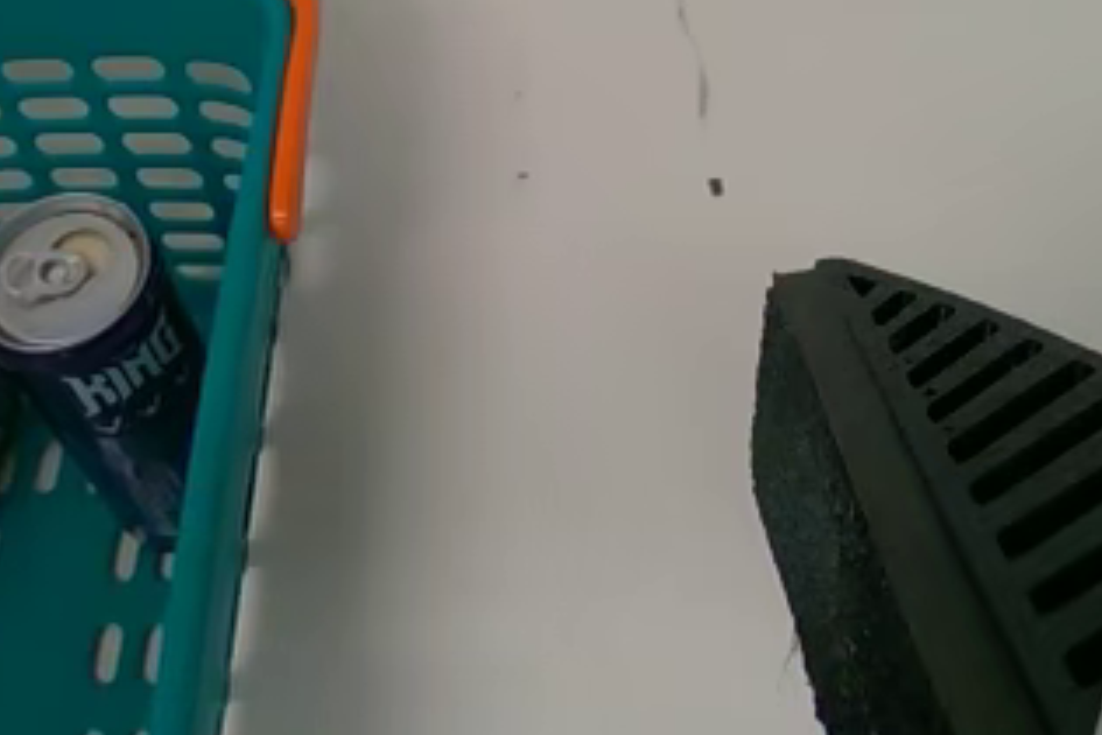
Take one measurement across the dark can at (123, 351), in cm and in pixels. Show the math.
True span ≈ 5.3 cm
Edges: (45, 417), (179, 305)
Apparent span = √((179 - 45)² + (417 - 305)²) = 175 px
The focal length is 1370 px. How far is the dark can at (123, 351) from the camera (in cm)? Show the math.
Depth = focal length × true span / apparent span = 1370 × 5.3 / 175 = 41.5 cm
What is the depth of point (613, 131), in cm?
42.6
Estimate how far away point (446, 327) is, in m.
0.392
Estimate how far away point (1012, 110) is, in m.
0.414
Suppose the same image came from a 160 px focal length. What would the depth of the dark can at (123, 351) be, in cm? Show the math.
Depth = focal length × true span / apparent span = 160 × 5.3 / 175 = 4.8 cm
